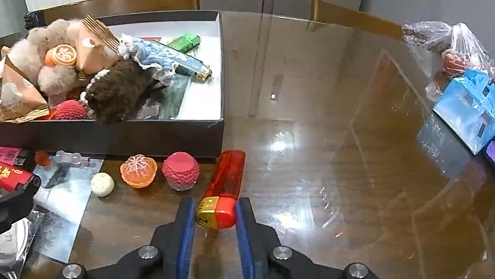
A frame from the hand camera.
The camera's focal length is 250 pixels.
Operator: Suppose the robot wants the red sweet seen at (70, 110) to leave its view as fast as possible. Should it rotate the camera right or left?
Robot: right
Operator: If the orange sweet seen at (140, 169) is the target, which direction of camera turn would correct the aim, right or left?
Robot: left
